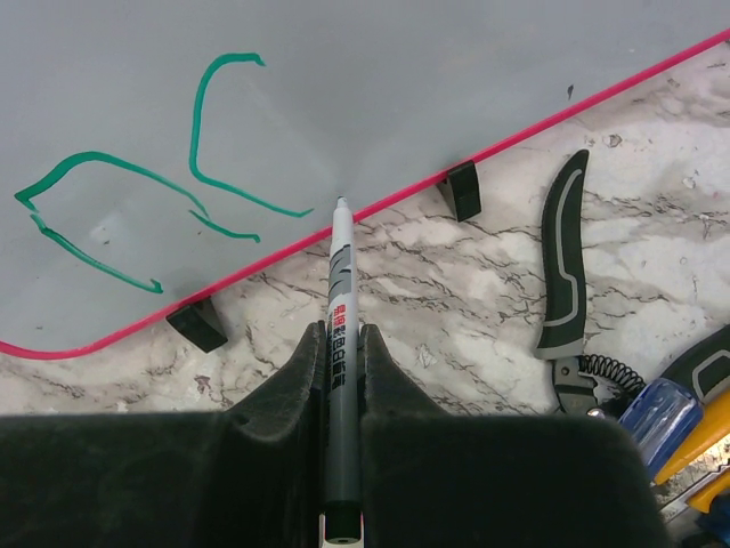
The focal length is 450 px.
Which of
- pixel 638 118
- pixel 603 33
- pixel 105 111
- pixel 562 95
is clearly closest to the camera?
pixel 105 111

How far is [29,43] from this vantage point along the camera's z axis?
0.362 feet

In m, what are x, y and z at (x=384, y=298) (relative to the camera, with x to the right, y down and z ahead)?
(0.008, 0.011, 0.227)

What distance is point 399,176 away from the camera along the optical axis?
201mm

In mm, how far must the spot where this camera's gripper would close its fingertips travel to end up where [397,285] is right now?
82

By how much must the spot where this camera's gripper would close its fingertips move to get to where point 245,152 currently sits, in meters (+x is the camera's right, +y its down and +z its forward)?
(-0.038, -0.064, 0.011)

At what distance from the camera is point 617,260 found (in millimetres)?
218

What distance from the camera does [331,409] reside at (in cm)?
10.9

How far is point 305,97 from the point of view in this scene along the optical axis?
151 millimetres

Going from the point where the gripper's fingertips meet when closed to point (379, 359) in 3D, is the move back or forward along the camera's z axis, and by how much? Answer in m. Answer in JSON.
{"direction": "back", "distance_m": 0.037}

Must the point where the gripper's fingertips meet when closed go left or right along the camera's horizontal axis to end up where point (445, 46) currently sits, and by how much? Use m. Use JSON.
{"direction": "right", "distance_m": 0.033}

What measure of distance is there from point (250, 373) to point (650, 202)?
8.61 inches

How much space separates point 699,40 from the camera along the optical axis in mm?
202

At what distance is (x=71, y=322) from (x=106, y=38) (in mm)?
133

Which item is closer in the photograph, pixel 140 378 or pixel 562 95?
pixel 562 95

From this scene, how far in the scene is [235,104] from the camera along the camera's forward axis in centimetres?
14.3

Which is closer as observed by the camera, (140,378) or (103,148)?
(103,148)

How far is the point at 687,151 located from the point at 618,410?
13.3 centimetres

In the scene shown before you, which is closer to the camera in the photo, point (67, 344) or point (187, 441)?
point (187, 441)

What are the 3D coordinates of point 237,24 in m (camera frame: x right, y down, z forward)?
(-0.037, -0.071, 0.124)

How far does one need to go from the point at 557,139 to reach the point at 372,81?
120 mm

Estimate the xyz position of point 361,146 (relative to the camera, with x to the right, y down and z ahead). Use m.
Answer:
(-0.003, -0.052, 0.178)

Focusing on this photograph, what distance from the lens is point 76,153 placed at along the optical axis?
0.137 m

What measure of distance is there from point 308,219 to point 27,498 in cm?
17.5

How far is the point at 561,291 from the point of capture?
0.210 m

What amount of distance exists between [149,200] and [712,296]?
252mm

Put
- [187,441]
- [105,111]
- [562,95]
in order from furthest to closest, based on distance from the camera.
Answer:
1. [562,95]
2. [105,111]
3. [187,441]
